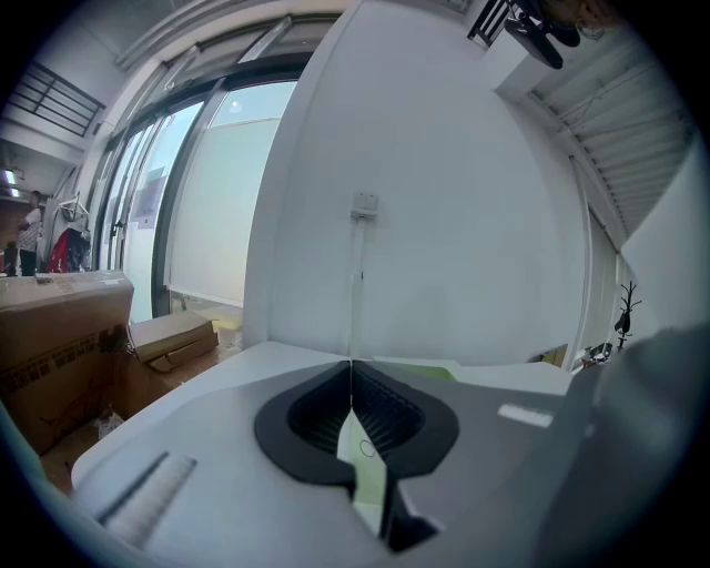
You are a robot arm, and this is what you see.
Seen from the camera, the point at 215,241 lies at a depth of 817 millimetres.
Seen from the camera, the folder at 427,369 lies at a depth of 362 millimetres.
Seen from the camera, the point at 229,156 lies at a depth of 787 millimetres.
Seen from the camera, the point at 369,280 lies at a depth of 548 millimetres.
